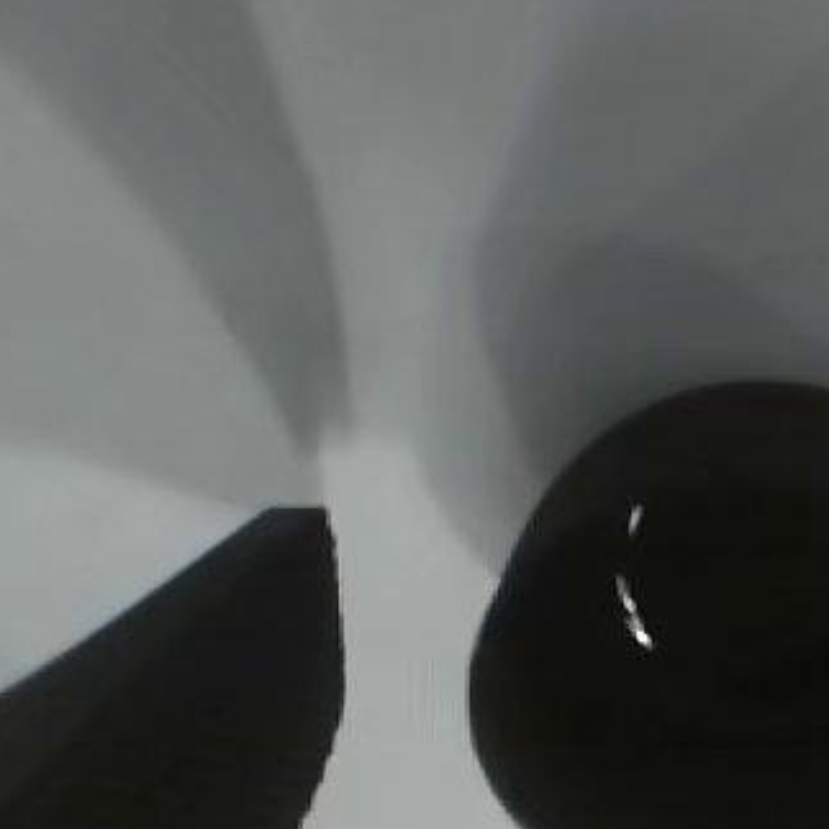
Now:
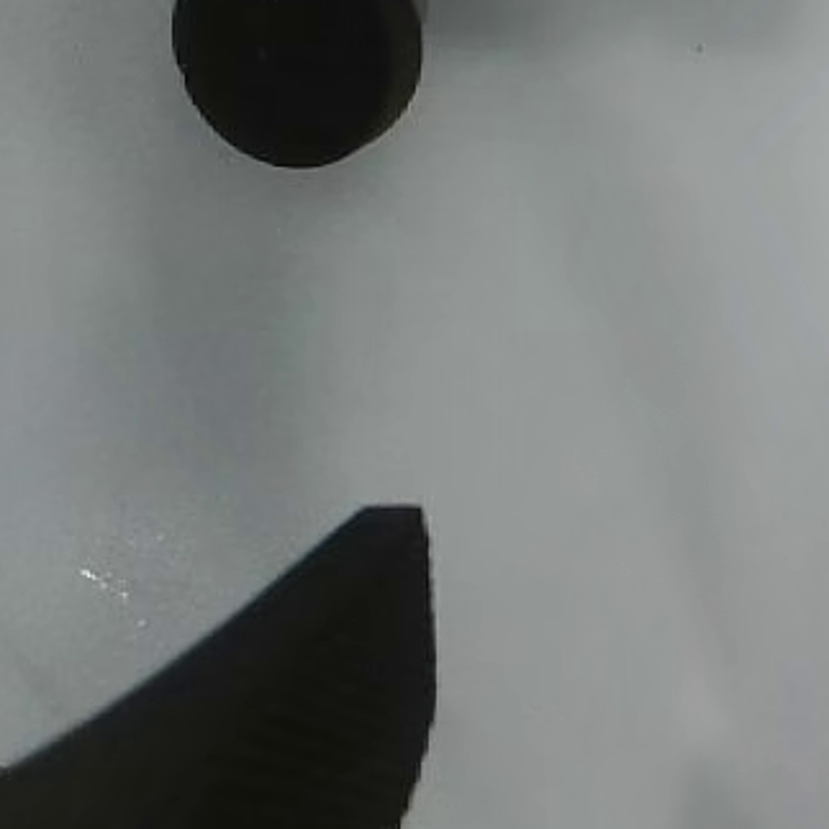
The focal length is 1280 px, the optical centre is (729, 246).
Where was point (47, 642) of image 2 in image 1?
out of view
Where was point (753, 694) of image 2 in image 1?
out of view
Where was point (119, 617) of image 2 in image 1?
out of view
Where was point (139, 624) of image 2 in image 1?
out of view
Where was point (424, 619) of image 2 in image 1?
on the gripper
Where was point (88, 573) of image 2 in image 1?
out of view
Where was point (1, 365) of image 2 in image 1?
out of view
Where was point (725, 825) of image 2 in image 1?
out of view
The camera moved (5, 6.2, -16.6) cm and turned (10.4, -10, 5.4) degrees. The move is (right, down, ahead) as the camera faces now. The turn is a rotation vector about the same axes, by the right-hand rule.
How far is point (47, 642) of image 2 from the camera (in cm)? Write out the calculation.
In image 1: out of view, so can't triangulate
Depth by eye ≈ 37.4 cm
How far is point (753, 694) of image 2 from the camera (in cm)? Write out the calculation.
In image 1: out of view, so can't triangulate
Depth by eye ≈ 33.6 cm
